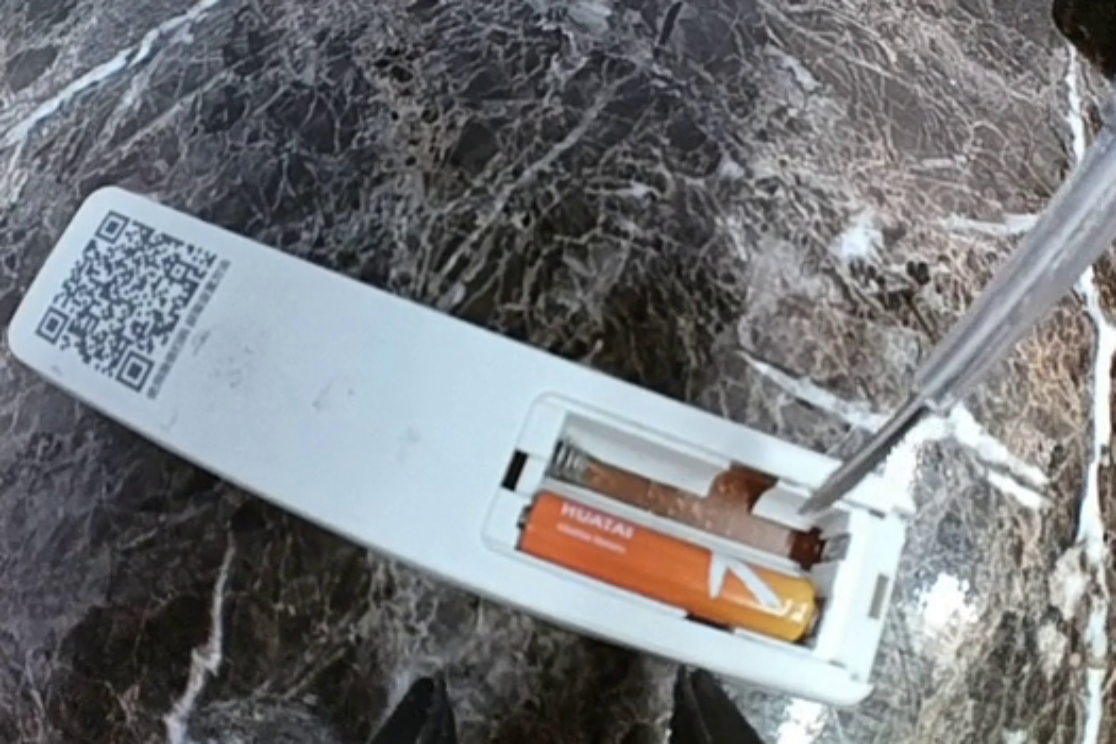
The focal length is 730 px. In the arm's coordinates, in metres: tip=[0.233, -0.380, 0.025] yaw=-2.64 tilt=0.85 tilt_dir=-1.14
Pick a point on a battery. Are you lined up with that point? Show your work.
Battery: pixel (728, 592)
Going straight down, the gripper lands at: (557, 697)
Gap right in the picture ≈ 0.022 m
Gap up in the picture ≈ 0.015 m
Picture right, in the arm's axes = (cos(yaw), sin(yaw)) = (cos(-2.64), sin(-2.64)) = (-0.877, -0.481)
Picture up, in the arm's axes = (-sin(yaw), cos(yaw)) = (0.481, -0.877)
Move = gap right × picture right + gap up × picture up = 0.022 × (-0.877, -0.481) + 0.015 × (0.481, -0.877) = (-0.012, -0.024) m
New position = tip + move = (0.233, -0.380) + (-0.012, -0.024) = (0.221, -0.404) m
Length of the move = √((-0.012)² + (-0.024)²) = 0.027 m
Lined up (within 0.02 m)? 0.027 ≥ 0.02, so no
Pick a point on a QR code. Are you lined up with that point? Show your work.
QR code: pixel (137, 290)
Going straight down, the gripper lands at: (557, 697)
Gap right in the picture ≈ -0.069 m
Gap up in the picture ≈ 0.059 m
Picture right, in the arm's axes = (cos(yaw), sin(yaw)) = (cos(-2.64), sin(-2.64)) = (-0.877, -0.481)
Picture up, in the arm's axes = (-sin(yaw), cos(yaw)) = (0.481, -0.877)
Move = gap right × picture right + gap up × picture up = -0.069 × (-0.877, -0.481) + 0.059 × (0.481, -0.877) = (0.089, -0.019) m
New position = tip + move = (0.233, -0.380) + (0.089, -0.019) = (0.322, -0.399) m
Length of the move = √(0.089² + (-0.019)²) = 0.091 m
Lined up (within 0.02 m)? 0.091 ≥ 0.02, so no
